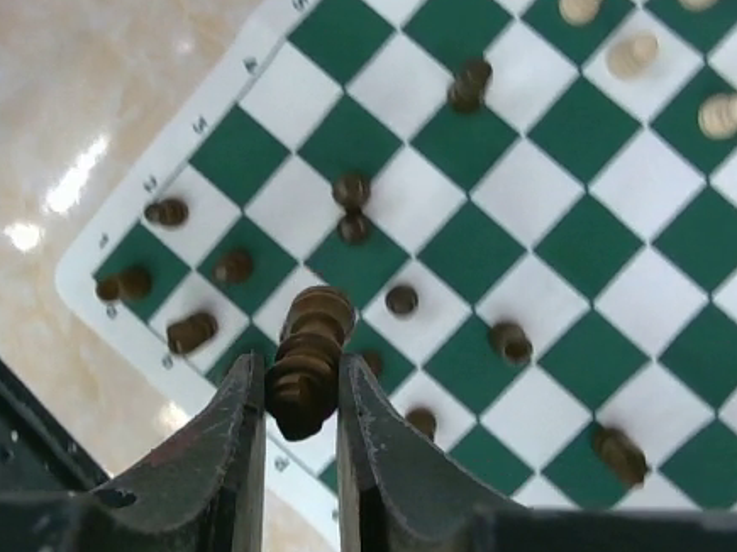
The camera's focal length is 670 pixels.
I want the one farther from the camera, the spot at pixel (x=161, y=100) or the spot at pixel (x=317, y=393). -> spot at pixel (x=161, y=100)
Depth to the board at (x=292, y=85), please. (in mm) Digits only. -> 307
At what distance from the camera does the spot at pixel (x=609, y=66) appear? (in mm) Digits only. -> 299
